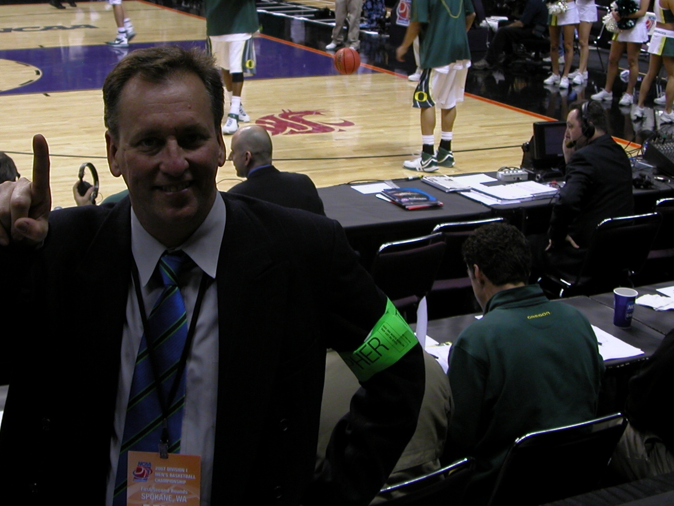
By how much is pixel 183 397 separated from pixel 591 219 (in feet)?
14.5

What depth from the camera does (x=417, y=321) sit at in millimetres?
4289

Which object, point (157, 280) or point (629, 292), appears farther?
point (629, 292)

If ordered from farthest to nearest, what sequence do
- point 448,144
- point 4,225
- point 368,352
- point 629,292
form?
point 448,144 > point 629,292 > point 368,352 > point 4,225

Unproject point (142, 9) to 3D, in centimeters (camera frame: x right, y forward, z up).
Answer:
(-336, 1720, 421)

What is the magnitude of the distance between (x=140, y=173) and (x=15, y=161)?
6.95m

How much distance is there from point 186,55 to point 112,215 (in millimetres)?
299

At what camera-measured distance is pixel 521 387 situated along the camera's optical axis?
322 centimetres

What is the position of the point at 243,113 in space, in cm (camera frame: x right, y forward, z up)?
(-88, 954, 132)

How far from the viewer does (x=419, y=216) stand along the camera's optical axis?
5.72 metres

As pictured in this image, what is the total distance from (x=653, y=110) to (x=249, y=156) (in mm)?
6626

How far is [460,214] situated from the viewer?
5.84 meters

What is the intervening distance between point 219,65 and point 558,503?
778cm

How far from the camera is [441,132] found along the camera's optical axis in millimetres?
8633

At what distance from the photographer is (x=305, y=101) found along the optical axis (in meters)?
10.7

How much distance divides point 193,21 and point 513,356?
44.6 ft

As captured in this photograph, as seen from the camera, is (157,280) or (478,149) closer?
(157,280)

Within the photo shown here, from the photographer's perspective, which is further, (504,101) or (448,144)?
(504,101)

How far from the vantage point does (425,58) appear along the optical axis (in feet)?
26.2

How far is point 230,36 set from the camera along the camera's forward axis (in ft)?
29.8

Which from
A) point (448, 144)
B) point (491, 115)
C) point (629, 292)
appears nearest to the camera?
point (629, 292)

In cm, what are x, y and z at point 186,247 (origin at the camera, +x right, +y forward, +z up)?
(-25, 169, 1)

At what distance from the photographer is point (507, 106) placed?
10807mm
